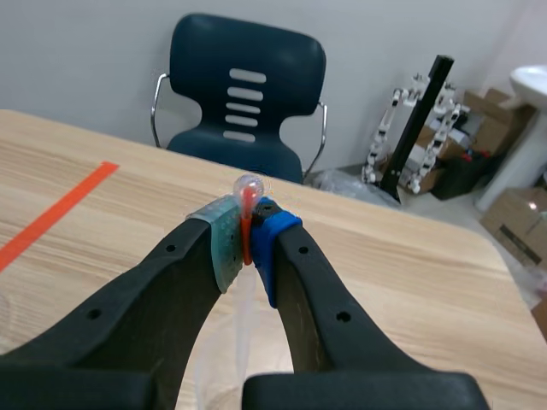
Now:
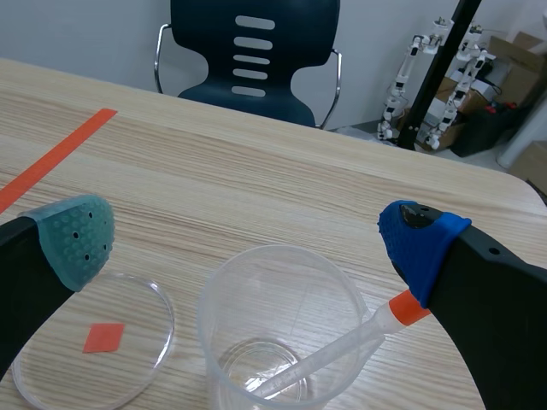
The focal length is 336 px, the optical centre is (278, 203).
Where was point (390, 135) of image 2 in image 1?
[373, 178]
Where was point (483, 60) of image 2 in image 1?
[457, 113]
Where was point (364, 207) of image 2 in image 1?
[340, 261]
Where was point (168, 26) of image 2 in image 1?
[167, 76]
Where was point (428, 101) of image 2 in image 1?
[409, 148]
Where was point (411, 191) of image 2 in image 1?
[384, 247]
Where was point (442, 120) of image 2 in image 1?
[422, 166]
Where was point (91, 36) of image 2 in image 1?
[93, 81]
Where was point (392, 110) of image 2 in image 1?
[375, 155]
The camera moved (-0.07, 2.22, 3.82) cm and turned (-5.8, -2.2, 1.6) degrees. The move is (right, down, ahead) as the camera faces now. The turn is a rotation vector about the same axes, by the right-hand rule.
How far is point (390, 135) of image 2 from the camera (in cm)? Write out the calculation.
Same point in image 1: (373, 178)
Lens distortion: small
With the camera's turn undone = (373, 178) rotated by (5.8, 2.2, -1.6) degrees = (387, 140)
Parallax in y = 140 - 135 = 5 px, too small to triangulate
Depth ≈ 169.3 cm
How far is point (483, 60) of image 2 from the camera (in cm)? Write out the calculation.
Same point in image 1: (457, 113)
Lens distortion: small
With the camera's turn undone = (457, 113) rotated by (5.8, 2.2, -1.6) degrees = (477, 67)
Parallax in y = 67 - 60 = 7 px, too small to triangulate
Depth ≈ 150.3 cm
